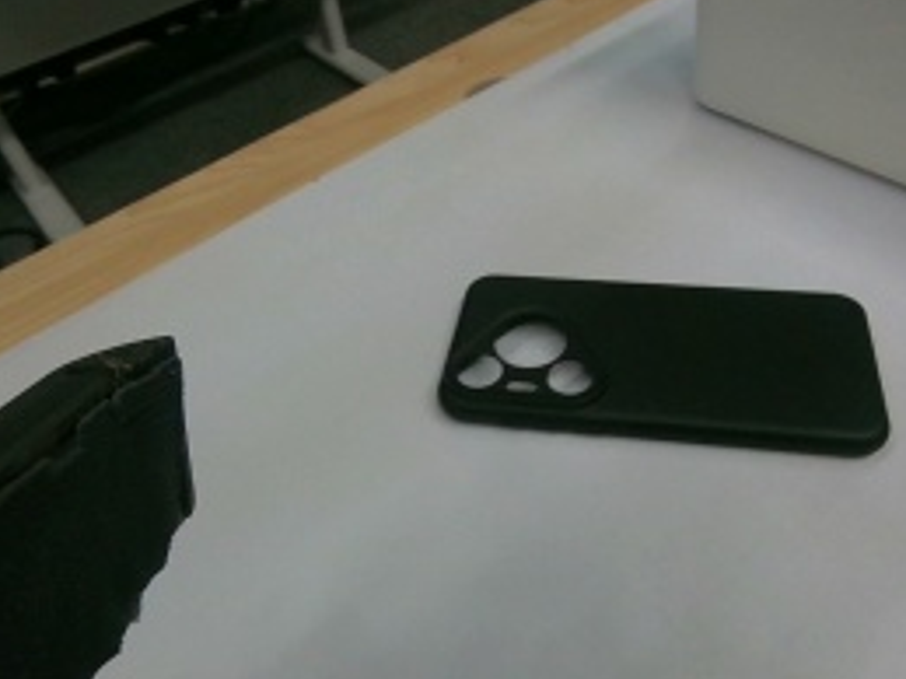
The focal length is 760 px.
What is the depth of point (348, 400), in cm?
30.7
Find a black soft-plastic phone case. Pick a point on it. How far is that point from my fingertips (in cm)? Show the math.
Where the fingertips would meet: at (550, 394), depth ≈ 11.4 cm
Black soft-plastic phone case: at (669, 362), depth ≈ 29.3 cm
Forward = object depth - fingertip depth = 29.3 - 11.4 = 17.9 cm
Right of the fingertips ≈ 6.1 cm
Down from the fingertips ≈ 0.0 cm
Straight-line distance = sqrt(forward^2 + right^2 + down^2) = sqrt(17.9^2 + 6.1^2 + 0.0^2) = 18.9 cm
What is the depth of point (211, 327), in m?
0.345
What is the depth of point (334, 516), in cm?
27.1
